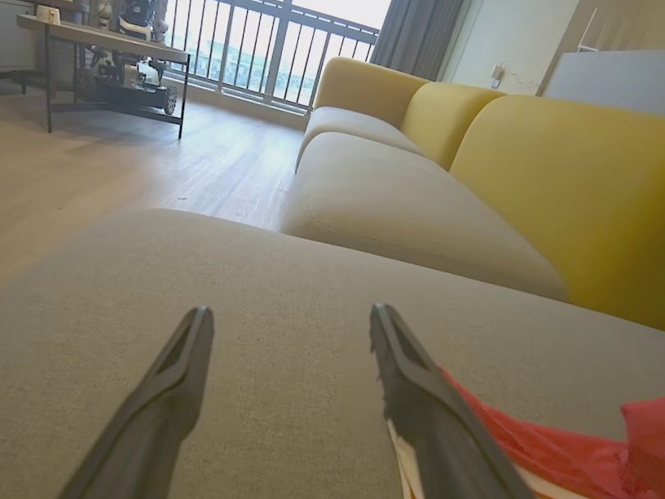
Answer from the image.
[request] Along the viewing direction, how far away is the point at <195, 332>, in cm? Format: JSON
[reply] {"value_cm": 8.9}
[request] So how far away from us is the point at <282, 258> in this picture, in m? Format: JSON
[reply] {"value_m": 0.459}
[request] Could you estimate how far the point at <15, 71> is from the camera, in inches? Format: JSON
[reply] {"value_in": 85.5}
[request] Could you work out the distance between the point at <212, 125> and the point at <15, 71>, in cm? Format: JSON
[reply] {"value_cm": 123.5}
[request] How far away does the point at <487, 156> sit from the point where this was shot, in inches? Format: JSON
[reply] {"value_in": 58.4}
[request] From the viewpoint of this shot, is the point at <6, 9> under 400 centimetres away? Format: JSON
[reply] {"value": true}
